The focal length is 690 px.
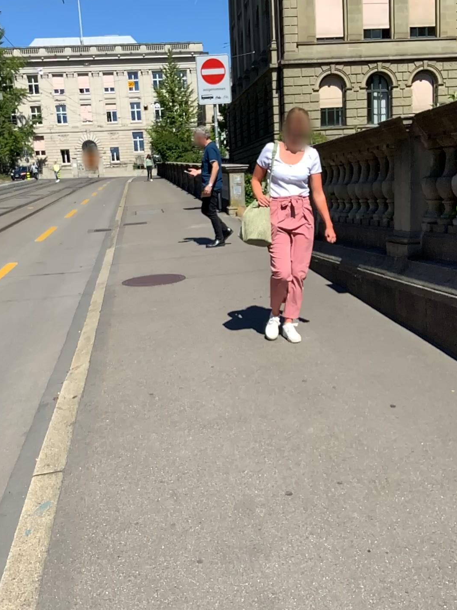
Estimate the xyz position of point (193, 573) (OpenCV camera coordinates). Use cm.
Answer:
(-12, 91, 232)

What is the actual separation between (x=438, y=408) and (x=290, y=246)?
1749 mm

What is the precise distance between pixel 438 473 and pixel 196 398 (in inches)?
60.6

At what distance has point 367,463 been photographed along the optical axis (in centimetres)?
302

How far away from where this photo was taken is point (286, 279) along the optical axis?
4.95 metres

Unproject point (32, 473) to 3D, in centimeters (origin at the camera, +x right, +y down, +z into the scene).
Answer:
(-92, 78, 320)

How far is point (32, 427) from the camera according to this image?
12.1 ft

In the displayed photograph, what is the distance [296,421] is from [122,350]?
1.83 meters

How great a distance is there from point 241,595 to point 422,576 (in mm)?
584

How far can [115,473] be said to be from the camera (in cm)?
312

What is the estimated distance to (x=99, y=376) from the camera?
4482 millimetres

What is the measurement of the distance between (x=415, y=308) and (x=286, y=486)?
2392mm

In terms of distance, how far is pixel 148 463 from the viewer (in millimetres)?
3185

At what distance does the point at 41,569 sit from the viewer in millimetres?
2432

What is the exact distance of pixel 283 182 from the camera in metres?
4.86

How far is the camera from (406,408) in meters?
3.59

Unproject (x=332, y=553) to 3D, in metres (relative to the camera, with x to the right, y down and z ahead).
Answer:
(0.36, 0.86, 2.37)
